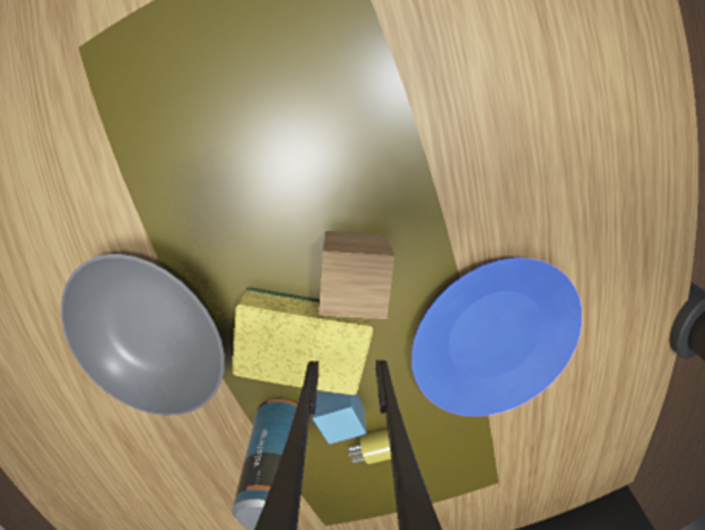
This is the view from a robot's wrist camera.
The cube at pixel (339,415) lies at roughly 0.34 m from the camera.
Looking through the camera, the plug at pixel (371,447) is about 0.37 m away.
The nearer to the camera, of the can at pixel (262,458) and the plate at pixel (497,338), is the can.
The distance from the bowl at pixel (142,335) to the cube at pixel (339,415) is 0.21 m.
